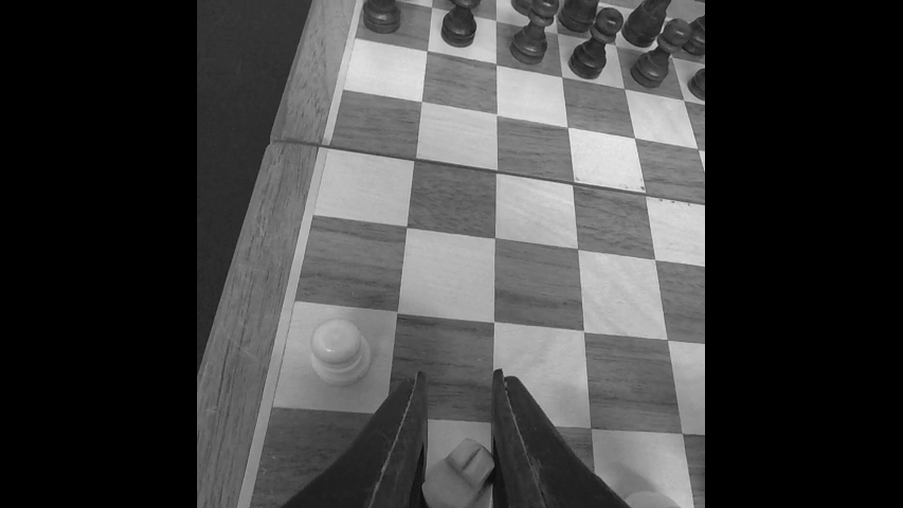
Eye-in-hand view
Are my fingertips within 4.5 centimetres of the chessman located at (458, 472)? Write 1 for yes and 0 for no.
1
